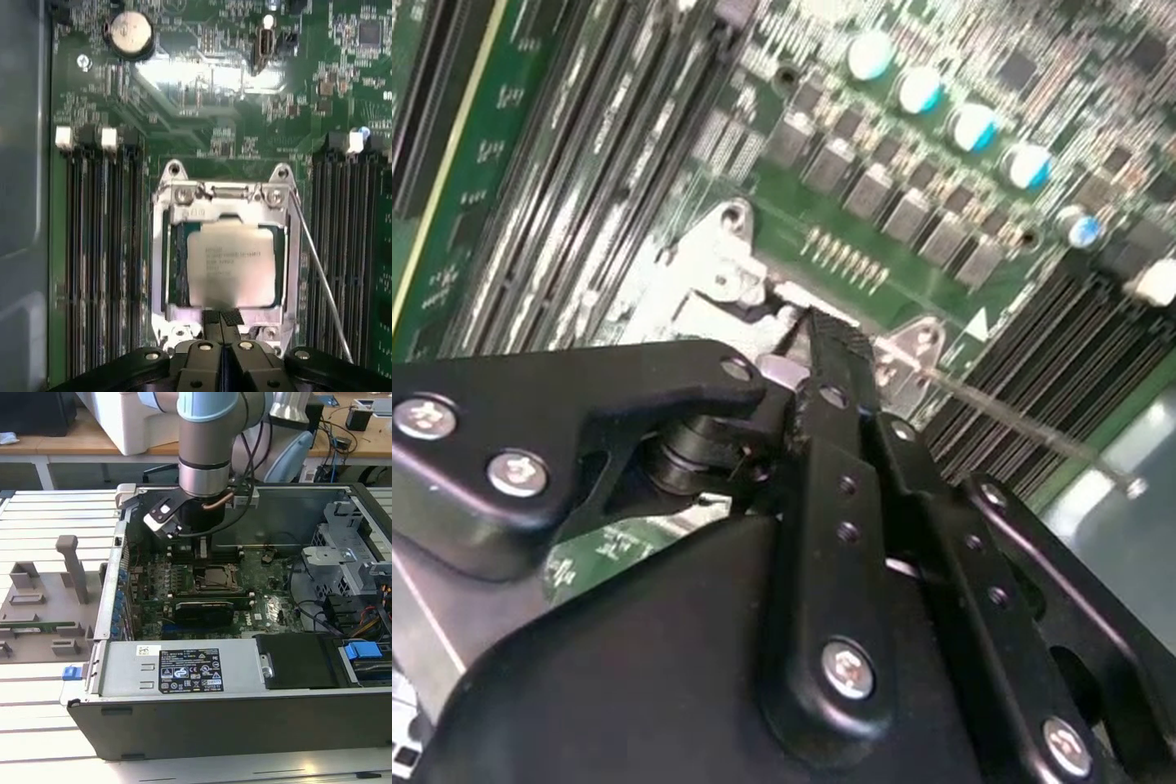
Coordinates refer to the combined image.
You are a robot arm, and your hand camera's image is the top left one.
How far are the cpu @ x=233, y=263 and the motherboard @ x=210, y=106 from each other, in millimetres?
Around 81 millimetres.
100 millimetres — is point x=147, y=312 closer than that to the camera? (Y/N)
N.
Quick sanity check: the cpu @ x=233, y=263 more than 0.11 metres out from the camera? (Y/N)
Y.
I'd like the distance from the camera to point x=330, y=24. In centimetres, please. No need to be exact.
Around 17 centimetres.
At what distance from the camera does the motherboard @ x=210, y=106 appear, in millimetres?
Around 169 millimetres.
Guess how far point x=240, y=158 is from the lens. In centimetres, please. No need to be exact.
Around 17 centimetres.
